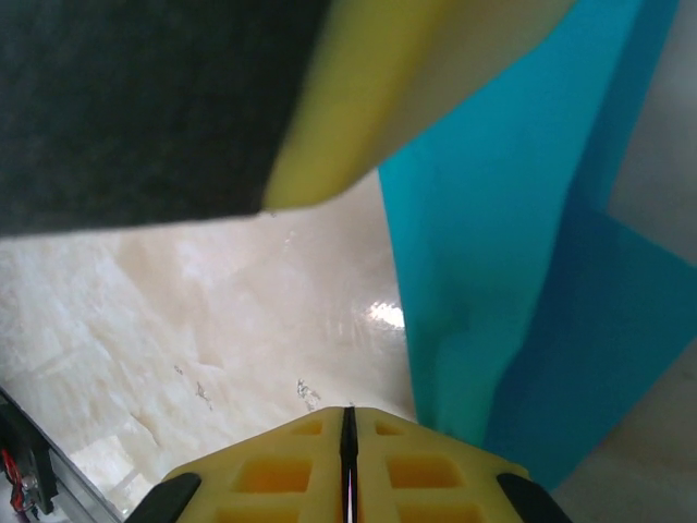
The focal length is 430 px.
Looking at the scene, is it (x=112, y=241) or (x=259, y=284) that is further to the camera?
(x=112, y=241)

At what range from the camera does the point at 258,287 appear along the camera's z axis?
4.80 inches

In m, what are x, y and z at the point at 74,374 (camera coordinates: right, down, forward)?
(-0.156, 0.062, 0.242)

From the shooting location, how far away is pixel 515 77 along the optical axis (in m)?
0.07

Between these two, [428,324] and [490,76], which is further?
[428,324]

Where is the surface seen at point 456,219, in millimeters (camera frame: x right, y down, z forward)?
(21, -9, 82)

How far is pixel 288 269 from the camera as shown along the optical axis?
0.11 metres

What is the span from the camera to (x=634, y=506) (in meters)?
0.07

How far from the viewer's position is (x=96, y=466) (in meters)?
0.26

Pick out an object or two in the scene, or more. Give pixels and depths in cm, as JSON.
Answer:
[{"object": "paper", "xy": [490, 271], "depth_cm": 8.0}]

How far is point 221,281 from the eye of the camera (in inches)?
5.21

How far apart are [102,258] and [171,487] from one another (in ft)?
0.49

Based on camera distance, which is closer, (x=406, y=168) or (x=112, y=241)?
(x=406, y=168)

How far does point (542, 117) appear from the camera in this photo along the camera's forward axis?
68 mm

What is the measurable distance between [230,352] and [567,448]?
0.326ft

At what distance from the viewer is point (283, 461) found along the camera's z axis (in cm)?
7.0

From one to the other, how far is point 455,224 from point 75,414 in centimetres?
27.6
